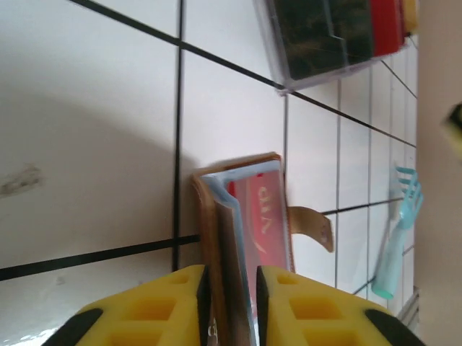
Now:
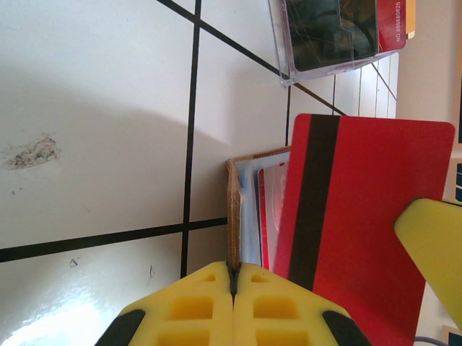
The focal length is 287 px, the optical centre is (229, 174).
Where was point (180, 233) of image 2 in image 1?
[170, 248]
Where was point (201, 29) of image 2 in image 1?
[185, 51]
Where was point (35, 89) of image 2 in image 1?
[18, 124]
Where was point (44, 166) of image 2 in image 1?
[29, 193]
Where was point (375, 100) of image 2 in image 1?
[389, 100]
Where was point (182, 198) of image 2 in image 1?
[170, 214]
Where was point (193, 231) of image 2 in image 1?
[183, 246]
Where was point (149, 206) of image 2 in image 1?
[135, 224]
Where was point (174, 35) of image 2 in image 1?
[156, 60]
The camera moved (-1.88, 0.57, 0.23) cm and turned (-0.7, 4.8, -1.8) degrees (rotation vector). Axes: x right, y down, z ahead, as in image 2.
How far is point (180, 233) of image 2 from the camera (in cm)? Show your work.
In image 1: (170, 248)
Lens distortion: small
Without the rotation = (170, 248) rotated by (0.7, -4.8, 1.8) degrees = (142, 244)
Shift in x = 142 − 180 = -38 px
Pixels from centre = 142 − 229 = -87 px
Depth = (focal length × move right − pixels from centre × move ahead) ÷ shift = (287 × (-1.88) − (-87) × 0.23) ÷ (-38) = (-539.56 − (-20.01)) ÷ (-38) = -519.55 ÷ (-38) = 13.7 cm
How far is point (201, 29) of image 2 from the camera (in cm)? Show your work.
In image 1: (185, 51)
Lens distortion: small
Without the rotation = (185, 51) rotated by (0.7, -4.8, 1.8) degrees = (164, 43)
Shift in x = 164 − 201 = -37 px
Pixels from centre = 164 − 229 = -65 px
Depth = (focal length × move right − pixels from centre × move ahead) ÷ shift = (287 × (-1.88) − (-65) × 0.23) ÷ (-37) = (-539.56 − (-14.95)) ÷ (-37) = -524.61 ÷ (-37) = 14.2 cm
